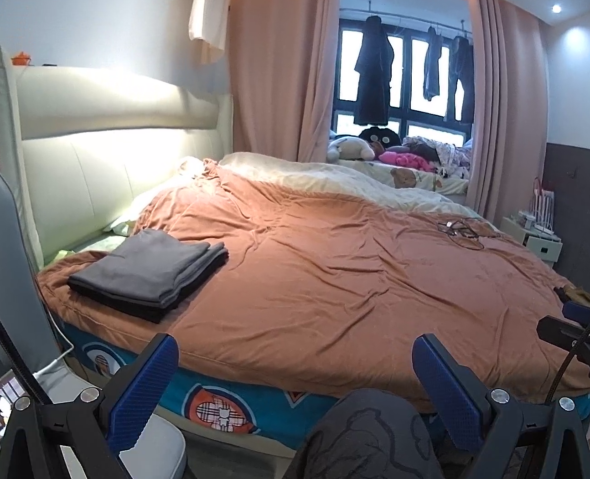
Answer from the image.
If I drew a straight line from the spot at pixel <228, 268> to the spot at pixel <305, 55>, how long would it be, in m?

1.625 m

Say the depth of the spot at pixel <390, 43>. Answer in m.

1.943 m

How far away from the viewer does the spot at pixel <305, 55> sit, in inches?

63.3 in

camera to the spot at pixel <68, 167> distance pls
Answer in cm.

65.4 cm

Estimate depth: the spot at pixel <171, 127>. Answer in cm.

129.2 cm

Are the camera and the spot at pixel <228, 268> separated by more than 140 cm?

nope

